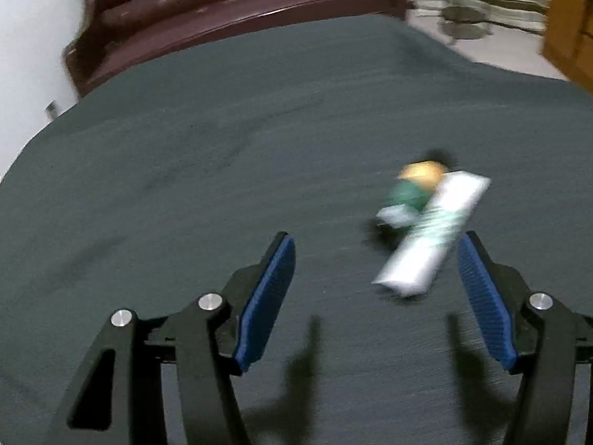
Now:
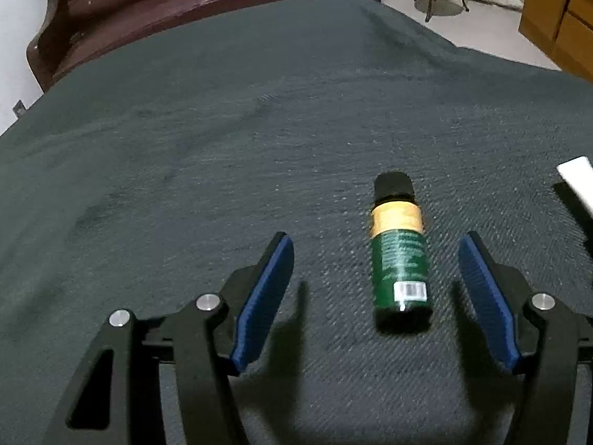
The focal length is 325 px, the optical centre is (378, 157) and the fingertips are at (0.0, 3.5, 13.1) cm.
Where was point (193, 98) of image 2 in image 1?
[220, 105]
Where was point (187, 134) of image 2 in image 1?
[209, 138]
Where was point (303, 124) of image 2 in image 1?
[322, 129]
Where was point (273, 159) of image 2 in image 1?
[292, 163]
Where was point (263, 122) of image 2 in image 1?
[283, 128]
